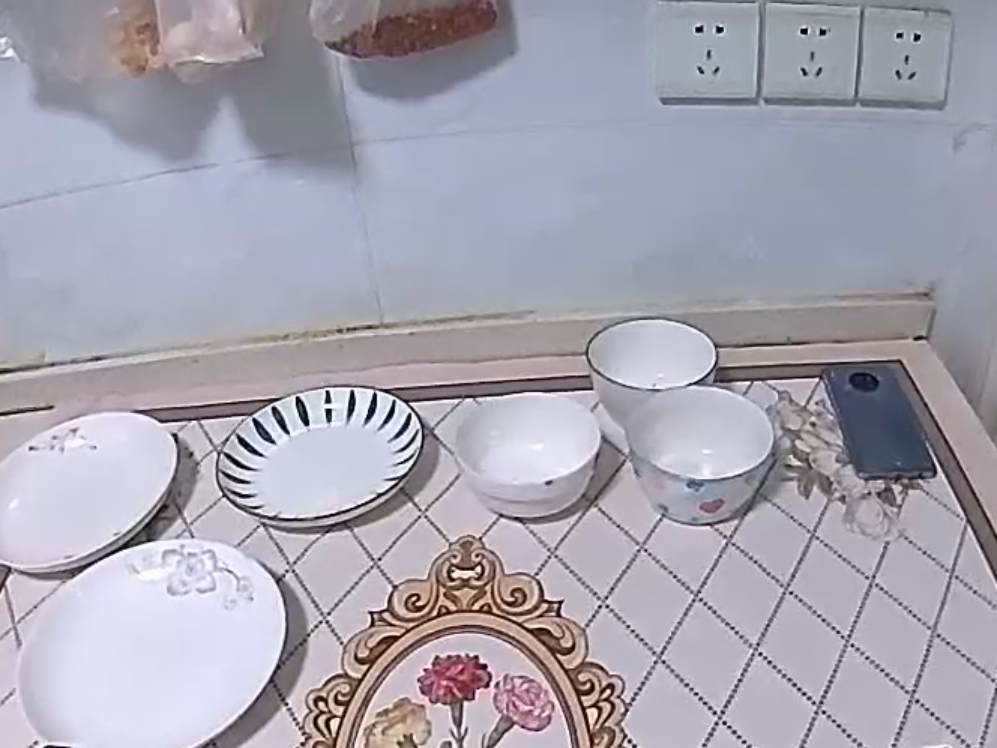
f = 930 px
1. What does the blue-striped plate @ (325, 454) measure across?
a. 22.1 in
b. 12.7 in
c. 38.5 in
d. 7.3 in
d
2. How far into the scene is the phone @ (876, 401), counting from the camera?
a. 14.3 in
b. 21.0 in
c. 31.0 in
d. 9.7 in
c
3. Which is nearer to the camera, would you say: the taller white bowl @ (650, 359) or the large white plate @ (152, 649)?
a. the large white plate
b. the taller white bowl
a
